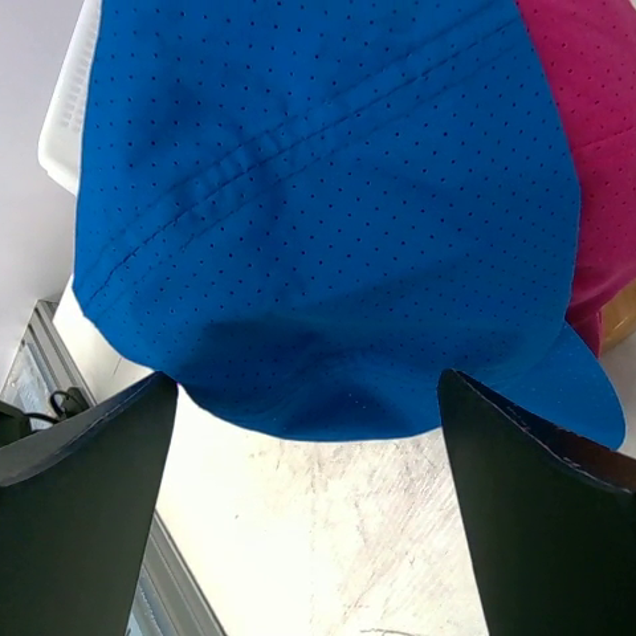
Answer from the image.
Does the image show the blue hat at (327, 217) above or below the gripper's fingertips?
above

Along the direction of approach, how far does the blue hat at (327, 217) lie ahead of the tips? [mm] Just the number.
12

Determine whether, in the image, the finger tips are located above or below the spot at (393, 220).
below

